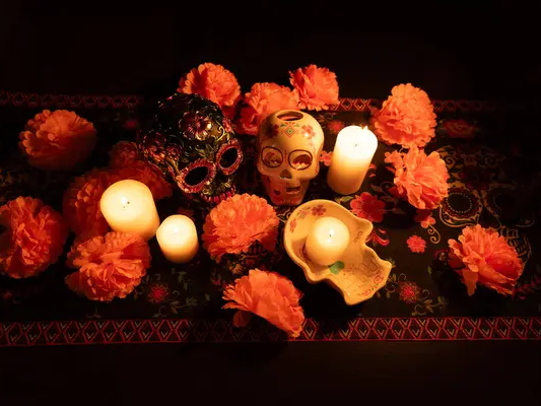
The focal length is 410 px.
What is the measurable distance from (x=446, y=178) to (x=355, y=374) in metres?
0.44

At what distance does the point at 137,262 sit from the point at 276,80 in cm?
64

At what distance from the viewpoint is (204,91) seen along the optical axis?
95 centimetres

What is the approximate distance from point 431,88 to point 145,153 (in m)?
0.81

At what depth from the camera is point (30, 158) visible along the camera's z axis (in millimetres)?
889

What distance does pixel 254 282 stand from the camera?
0.73 meters

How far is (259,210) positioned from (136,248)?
24 cm

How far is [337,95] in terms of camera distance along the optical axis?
1055 mm

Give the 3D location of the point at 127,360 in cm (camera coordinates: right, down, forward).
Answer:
(-26, 29, 74)

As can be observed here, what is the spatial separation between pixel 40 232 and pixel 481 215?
36.3 inches

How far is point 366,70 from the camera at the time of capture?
1177 millimetres

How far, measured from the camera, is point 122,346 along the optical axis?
2.48 ft

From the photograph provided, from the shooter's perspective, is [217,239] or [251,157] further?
[251,157]

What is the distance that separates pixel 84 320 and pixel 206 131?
0.43m

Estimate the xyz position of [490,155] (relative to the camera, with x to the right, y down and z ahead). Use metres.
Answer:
(0.53, -0.11, 1.02)

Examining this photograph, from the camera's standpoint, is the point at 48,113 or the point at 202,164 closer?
the point at 202,164

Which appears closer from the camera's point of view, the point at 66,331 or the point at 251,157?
the point at 66,331

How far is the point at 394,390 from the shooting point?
2.44 feet

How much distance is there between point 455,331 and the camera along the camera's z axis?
31.7 inches

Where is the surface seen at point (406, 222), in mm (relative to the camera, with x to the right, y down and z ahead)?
(298, 43, 916)

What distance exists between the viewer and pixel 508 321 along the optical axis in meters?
0.82
